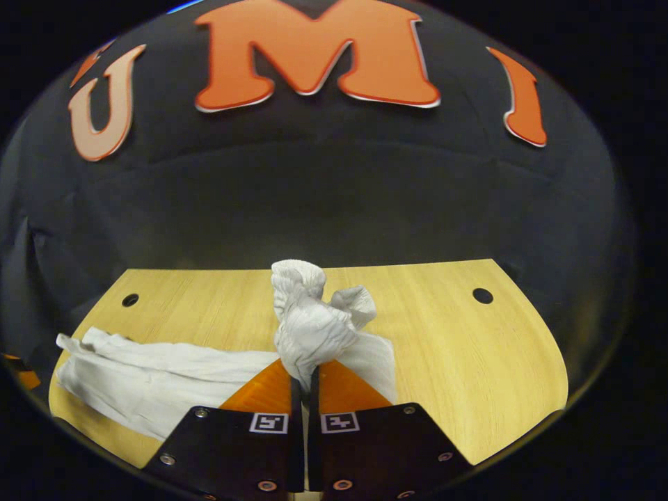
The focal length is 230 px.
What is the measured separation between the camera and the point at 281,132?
0.283 meters

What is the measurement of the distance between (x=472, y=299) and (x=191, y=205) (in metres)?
0.629

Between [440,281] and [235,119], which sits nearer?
[235,119]

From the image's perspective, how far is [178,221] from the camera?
0.382m

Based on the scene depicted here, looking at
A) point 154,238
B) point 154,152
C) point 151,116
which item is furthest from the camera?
point 154,238

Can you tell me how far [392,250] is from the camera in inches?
19.35

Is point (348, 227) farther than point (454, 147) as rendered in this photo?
Yes

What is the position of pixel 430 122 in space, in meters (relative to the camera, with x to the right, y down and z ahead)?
(0.162, -0.227, 0.276)

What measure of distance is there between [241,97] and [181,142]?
136mm

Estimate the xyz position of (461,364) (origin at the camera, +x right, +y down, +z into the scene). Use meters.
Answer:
(0.228, 0.213, 0.287)

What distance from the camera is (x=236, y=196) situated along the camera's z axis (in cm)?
36.0

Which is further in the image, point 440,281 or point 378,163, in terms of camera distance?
point 440,281

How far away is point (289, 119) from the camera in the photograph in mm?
268

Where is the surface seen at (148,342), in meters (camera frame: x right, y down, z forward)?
(-0.357, 0.209, 0.289)

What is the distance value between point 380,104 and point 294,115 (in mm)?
127

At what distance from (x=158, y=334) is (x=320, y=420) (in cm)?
44.2

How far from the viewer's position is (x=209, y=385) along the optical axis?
249 mm

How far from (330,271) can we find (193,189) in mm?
359

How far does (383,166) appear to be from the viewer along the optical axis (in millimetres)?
338

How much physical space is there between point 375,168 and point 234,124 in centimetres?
23.4

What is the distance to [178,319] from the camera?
36.4 centimetres

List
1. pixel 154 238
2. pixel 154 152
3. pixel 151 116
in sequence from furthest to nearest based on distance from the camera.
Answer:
pixel 154 238 > pixel 154 152 > pixel 151 116

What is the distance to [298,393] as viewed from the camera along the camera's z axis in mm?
88
